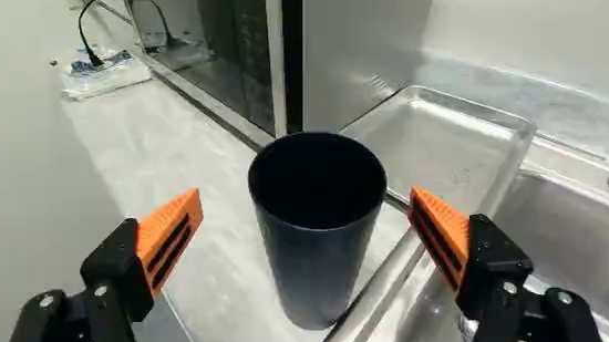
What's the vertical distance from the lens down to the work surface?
The camera is at 29.2 cm.
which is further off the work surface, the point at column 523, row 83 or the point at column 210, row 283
It's the point at column 523, row 83.
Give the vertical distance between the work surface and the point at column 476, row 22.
Its height is 14.8 cm.
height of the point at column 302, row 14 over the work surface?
Its height is 22.4 cm.
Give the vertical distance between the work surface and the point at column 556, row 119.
Its height is 2.4 cm.
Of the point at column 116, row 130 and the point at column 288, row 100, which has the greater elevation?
It's the point at column 288, row 100.
